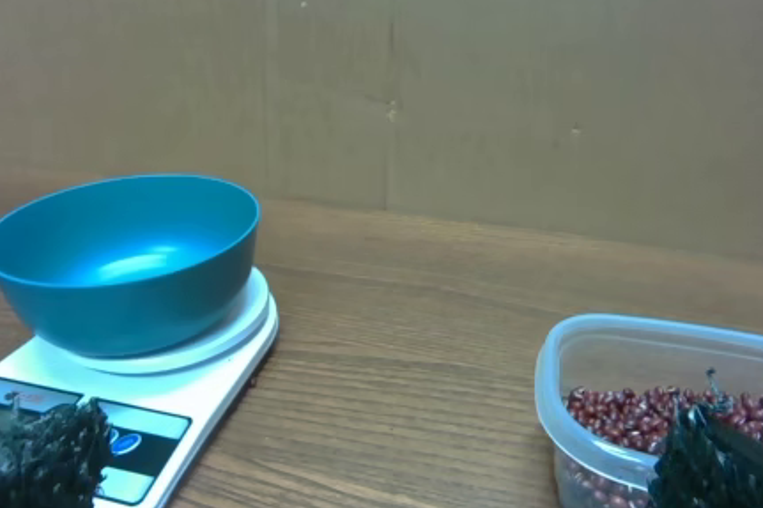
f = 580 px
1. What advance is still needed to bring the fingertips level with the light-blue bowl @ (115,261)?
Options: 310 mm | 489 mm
310 mm
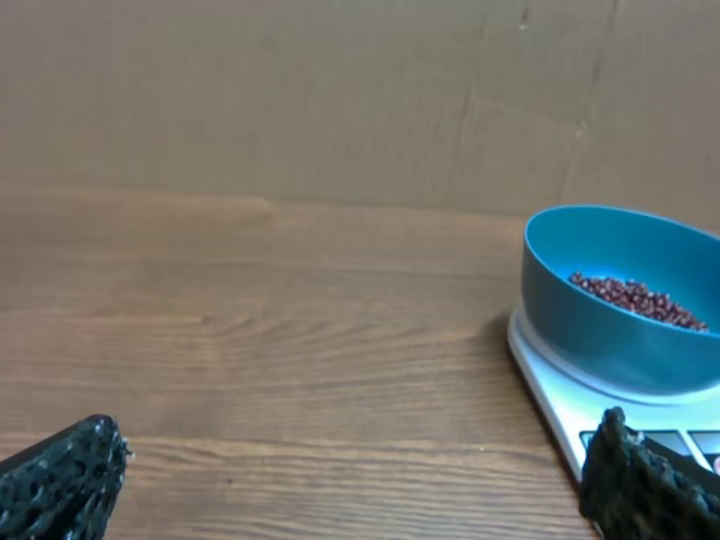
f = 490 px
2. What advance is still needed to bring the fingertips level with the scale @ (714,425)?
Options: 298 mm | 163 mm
163 mm
